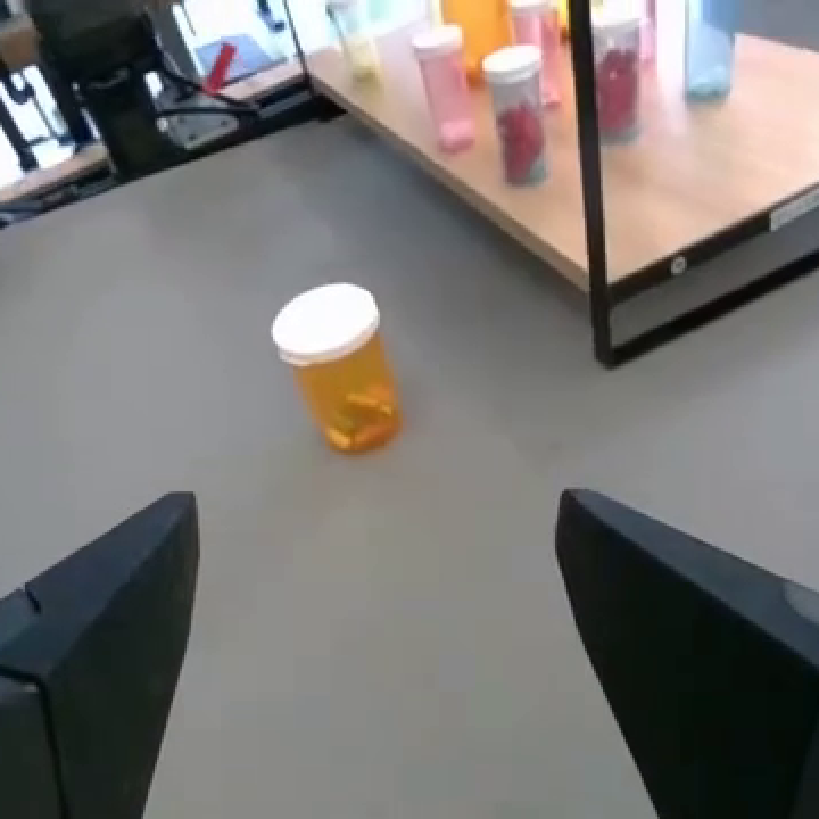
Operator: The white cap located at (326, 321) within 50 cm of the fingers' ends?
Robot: Yes
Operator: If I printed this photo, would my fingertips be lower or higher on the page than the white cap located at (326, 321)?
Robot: Lower
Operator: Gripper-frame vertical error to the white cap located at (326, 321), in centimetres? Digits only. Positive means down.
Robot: 2.1
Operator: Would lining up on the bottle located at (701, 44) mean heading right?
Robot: Yes
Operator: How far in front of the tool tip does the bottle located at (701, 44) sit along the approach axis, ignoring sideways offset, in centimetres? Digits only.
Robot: 31.6
